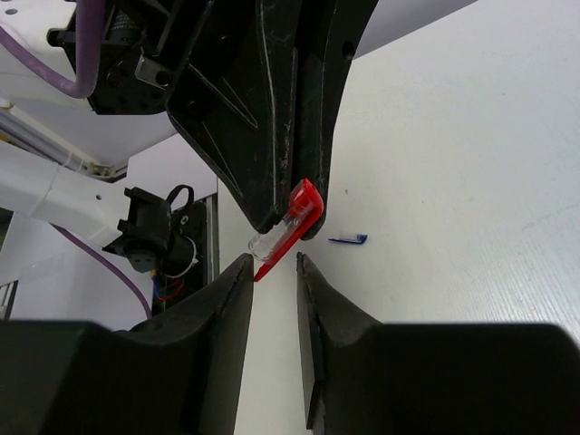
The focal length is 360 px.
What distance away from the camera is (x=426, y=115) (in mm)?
485

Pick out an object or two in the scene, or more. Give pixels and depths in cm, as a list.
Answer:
- cap [291, 224]: 12.3 cm

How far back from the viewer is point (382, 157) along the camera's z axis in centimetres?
48.5

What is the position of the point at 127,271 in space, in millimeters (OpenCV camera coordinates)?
(-278, 83, 603)

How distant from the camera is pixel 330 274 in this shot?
44.2cm

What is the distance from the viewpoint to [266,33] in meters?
0.119

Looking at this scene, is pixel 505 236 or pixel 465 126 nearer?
pixel 505 236

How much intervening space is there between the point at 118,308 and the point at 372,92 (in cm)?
53.2

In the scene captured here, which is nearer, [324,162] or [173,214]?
[324,162]

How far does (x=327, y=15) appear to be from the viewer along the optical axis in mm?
138

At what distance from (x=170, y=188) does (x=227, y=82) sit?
0.546 metres

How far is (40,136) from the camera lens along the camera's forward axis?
0.654 meters

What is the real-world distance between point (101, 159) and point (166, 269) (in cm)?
39.7

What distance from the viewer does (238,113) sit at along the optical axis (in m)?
0.132

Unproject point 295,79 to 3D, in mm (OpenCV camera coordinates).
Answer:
(2, -52, 129)

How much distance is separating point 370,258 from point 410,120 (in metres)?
0.209

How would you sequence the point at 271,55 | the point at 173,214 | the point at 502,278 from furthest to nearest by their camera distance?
the point at 173,214 → the point at 502,278 → the point at 271,55

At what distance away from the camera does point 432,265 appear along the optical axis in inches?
15.48
